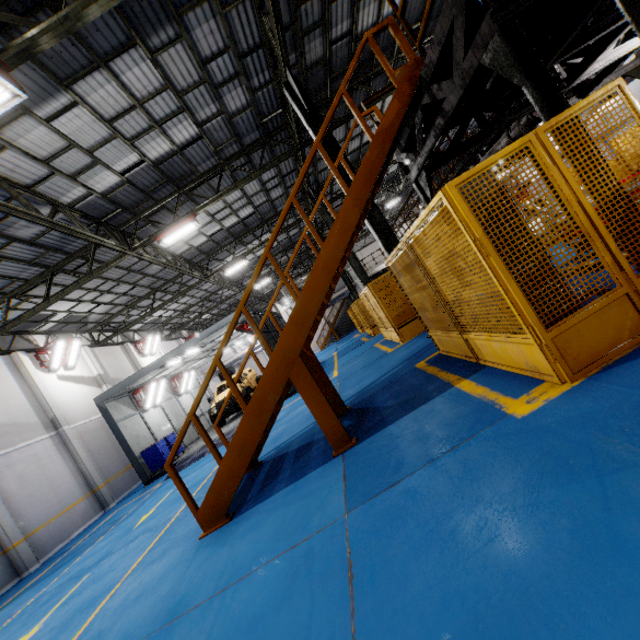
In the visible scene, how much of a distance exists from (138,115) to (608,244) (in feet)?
35.8

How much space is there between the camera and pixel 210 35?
28.1ft

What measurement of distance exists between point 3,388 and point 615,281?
19.5 meters

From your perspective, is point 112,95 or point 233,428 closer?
point 112,95

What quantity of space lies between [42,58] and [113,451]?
652 inches

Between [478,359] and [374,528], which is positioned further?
[478,359]

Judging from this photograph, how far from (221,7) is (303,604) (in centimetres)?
1095

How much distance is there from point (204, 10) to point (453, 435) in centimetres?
1003

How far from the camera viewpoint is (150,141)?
10587 mm

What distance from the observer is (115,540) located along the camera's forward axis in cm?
864

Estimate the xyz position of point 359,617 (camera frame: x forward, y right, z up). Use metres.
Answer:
(2.20, 0.25, -1.88)

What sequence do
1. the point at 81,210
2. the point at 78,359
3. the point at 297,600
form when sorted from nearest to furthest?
the point at 297,600, the point at 81,210, the point at 78,359

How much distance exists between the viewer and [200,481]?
9.35 meters

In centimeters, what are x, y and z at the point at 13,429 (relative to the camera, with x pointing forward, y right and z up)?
(1393, -1185, -425)

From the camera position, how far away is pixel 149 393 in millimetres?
18026

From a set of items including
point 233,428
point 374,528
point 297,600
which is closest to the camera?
point 297,600

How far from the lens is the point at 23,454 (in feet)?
45.0

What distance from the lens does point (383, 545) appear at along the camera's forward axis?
2700 mm

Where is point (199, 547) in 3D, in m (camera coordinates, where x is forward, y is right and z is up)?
(4.95, -1.68, -3.19)

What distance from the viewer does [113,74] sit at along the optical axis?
8.10 m

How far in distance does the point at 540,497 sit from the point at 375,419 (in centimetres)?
353

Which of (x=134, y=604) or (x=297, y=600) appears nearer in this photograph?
(x=297, y=600)

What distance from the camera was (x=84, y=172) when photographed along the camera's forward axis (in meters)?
10.2
